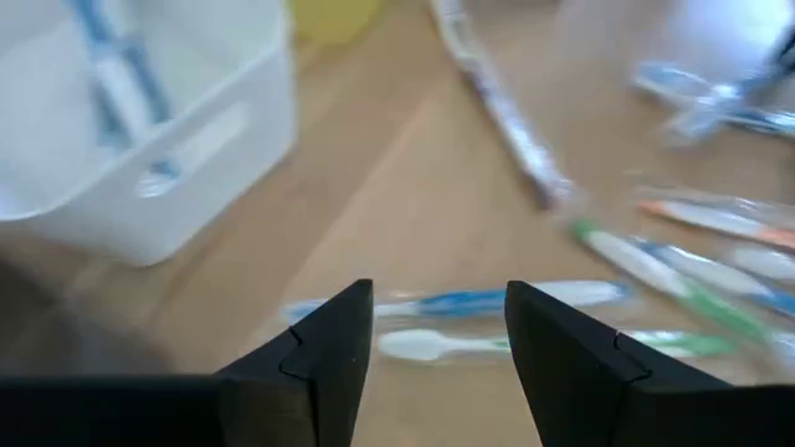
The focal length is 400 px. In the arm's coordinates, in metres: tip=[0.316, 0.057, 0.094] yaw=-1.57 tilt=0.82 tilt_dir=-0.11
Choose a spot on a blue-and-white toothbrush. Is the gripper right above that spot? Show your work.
Blue-and-white toothbrush: pixel (467, 303)
Where the gripper would land: (399, 355)
Gap right in the image ≈ 0.034 m
Gap up in the image ≈ 0.024 m
Image right, in the arm's axes = (cos(yaw), sin(yaw)) = (cos(-1.57), sin(-1.57)) = (0.001, -1.000)
Image up, in the arm's axes = (-sin(yaw), cos(yaw)) = (1.000, 0.001)
Move = gap right × image right + gap up × image up = 0.034 × (0.001, -1.000) + 0.024 × (1.000, 0.001) = (0.024, -0.034) m
Target = tip + move = (0.316, 0.057) + (0.024, -0.034) = (0.340, 0.023) m
Distance to move = √(0.024² + (-0.034)²) = 0.042 m
Lined up (within 0.02 m)? 0.042 ≥ 0.02, so no
